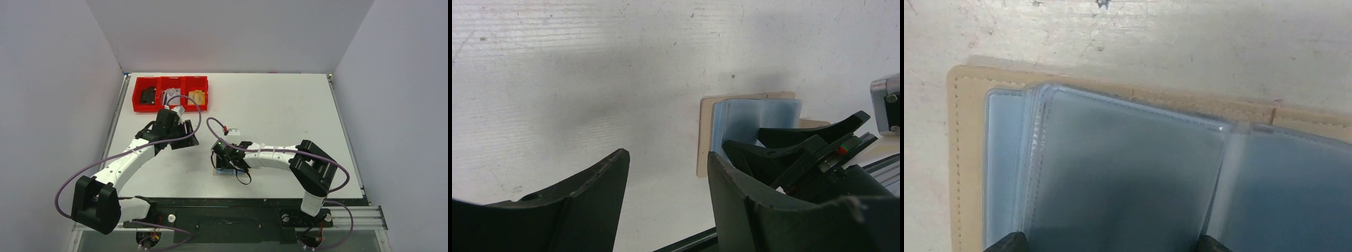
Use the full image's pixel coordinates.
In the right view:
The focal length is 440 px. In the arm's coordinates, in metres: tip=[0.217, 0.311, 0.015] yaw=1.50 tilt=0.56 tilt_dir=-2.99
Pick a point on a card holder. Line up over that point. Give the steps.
Card holder: at (964, 165)
Where the gripper would land: (1108, 242)
Error right in the picture ≈ -0.053 m
Error up in the picture ≈ 0.023 m
Picture right, in the arm's axes = (cos(yaw), sin(yaw)) = (cos(1.50), sin(1.50)) = (0.071, 0.997)
Picture up, in the arm's axes = (-sin(yaw), cos(yaw)) = (-0.997, 0.071)
Move = error right × picture right + error up × picture up = -0.053 × (0.071, 0.997) + 0.023 × (-0.997, 0.071) = (-0.027, -0.051) m
Target = tip + move = (0.217, 0.311) + (-0.027, -0.051) = (0.190, 0.260) m
Length of the move = √((-0.027)² + (-0.051)²) = 0.058 m
Lined up to begin with (within 0.02 m)? 0.058 ≥ 0.02, so no
